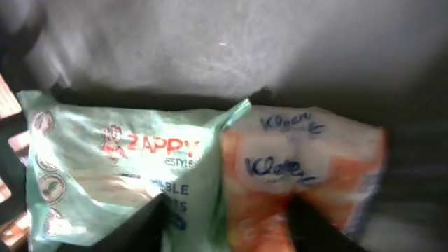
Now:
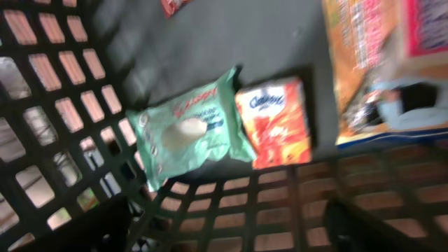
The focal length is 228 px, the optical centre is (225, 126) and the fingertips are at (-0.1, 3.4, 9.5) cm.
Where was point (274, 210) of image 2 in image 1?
out of view
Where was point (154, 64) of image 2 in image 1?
[81, 23]
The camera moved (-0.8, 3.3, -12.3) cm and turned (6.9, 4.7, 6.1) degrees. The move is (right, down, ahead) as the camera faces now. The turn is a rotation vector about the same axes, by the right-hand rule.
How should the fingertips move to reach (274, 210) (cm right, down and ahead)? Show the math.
Match in image 1: out of view, so can't triangulate
Depth ≈ 18.1 cm
Right of the camera = (x - centre x) · depth / focal length = (274 - 225) · 18.1 / 228 = 3.9 cm
Down from the camera = (y - centre y) · depth / focal length = (210 - 126) · 18.1 / 228 = 6.7 cm
Offset = (right, down, depth) - fingertips = (3.9, 6.7, 18.1) - (-0.1, 3.4, 9.5) = (4.0, 3.3, 8.6) cm
Between the fingers? no
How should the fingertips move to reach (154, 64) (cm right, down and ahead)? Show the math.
Match in image 1: (81, 23)
Lens distortion: small
Without the rotation = (81, 23) rotated by (-6.9, -4.7, -6.1) degrees = (51, 66)
Shift in x = 51 - 154 = -103 px
Pixels from centre = 51 - 225 = -174 px
Depth = (focal length · move right - pixels from centre · move ahead) / shift = (228 · (-0.8) - (-174) · (-12.3)) / (-103) = (-182.4 - 2140.2) / (-103) = -2322.6 / (-103) = 22.5 cm
Right of the camera = (x - centre x) · depth / focal length = (154 - 225) · 22.5 / 228 = -7.0 cm
Down from the camera = (y - centre y) · depth / focal length = (64 - 126) · 22.5 / 228 = -6.1 cm
Offset = (right, down, depth) - fingertips = (-7.0, -6.1, 22.5) - (-0.1, 3.4, 9.5) = (-6.9, -9.5, 13.0) cm
Between the fingers? no
